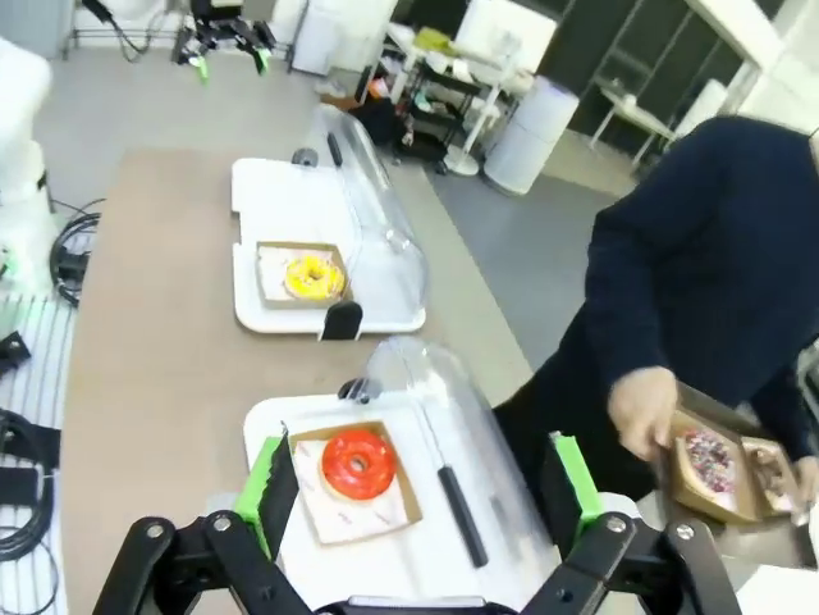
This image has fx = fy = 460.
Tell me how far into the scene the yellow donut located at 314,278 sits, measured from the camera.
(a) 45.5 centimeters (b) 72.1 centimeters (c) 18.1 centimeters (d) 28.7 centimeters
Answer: b
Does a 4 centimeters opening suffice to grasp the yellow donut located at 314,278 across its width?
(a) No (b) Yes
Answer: a
